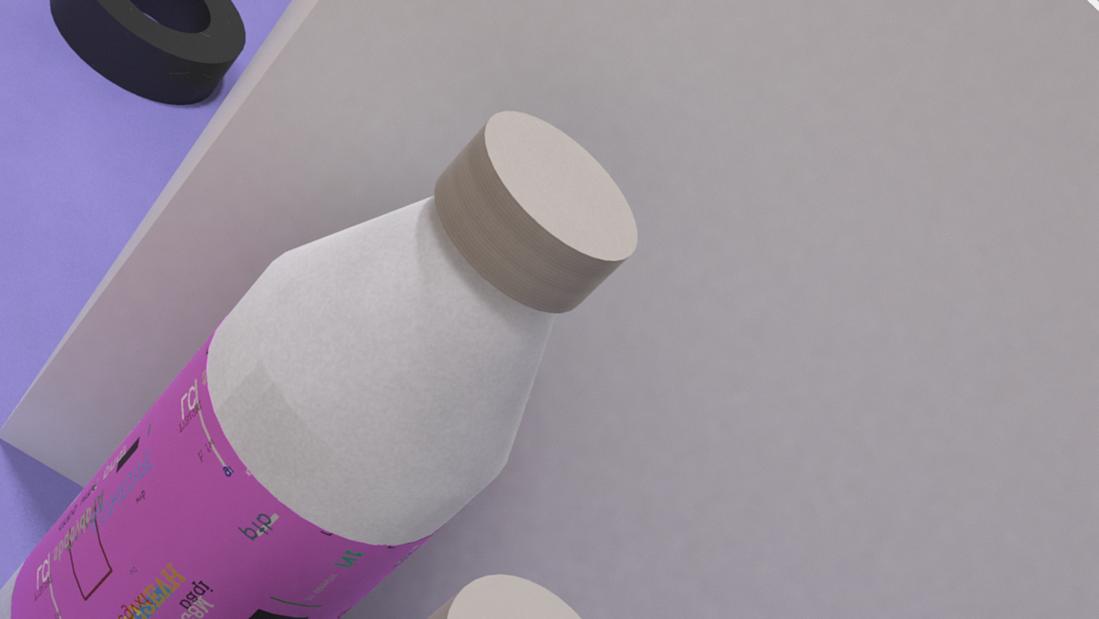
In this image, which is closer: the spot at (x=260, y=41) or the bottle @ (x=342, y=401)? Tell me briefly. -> Closer: the bottle @ (x=342, y=401)
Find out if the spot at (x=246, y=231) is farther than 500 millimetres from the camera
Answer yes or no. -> no
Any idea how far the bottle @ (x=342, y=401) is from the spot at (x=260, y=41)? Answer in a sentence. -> It comes to 301 millimetres.
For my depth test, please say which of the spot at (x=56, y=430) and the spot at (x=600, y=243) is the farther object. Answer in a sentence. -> I think the spot at (x=56, y=430).
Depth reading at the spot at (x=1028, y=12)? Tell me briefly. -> Maybe 221 millimetres.
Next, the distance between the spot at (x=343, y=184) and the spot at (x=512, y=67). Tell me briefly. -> Approximately 42 millimetres.
